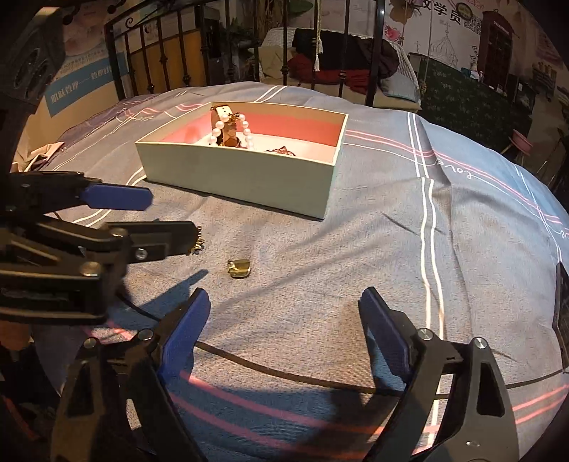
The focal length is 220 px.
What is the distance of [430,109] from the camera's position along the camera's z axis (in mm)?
1615

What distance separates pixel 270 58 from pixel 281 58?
0.07 metres

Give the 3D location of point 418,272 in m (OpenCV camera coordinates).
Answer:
(0.098, 0.031, 0.135)

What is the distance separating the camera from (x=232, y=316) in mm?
107

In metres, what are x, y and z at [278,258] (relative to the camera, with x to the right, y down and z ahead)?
(-0.003, 0.019, 0.143)

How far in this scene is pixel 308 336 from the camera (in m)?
0.10

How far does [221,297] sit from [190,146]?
0.397ft

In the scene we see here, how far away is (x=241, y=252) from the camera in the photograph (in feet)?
0.48

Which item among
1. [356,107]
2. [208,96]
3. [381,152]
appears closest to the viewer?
[381,152]

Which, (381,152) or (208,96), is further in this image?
(208,96)

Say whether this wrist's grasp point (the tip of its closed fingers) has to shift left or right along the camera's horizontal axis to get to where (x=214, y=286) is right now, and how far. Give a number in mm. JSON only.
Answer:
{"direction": "left", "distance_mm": 43}

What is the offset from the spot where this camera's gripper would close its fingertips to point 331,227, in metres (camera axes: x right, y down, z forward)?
(0.035, -0.038, 0.032)

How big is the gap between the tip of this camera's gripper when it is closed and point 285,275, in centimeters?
0.9

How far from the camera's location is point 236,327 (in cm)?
10.0

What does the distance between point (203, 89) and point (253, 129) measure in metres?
0.31

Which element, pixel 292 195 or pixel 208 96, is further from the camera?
pixel 208 96

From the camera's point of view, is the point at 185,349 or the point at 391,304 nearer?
the point at 185,349

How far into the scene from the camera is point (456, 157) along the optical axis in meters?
0.26

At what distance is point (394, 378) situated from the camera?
3.20 inches

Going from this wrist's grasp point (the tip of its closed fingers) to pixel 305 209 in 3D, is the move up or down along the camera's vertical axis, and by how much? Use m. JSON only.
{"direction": "up", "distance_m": 0.052}

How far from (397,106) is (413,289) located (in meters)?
1.38

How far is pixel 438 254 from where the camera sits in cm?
14.8

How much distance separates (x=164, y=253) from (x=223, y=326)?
0.05 m

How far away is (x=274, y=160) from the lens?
0.15m

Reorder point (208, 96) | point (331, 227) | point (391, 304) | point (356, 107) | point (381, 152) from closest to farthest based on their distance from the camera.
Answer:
point (391, 304) → point (331, 227) → point (381, 152) → point (356, 107) → point (208, 96)

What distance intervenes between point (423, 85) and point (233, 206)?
1.53 m

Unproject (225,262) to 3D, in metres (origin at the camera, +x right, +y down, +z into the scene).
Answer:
(-0.038, 0.022, 0.140)
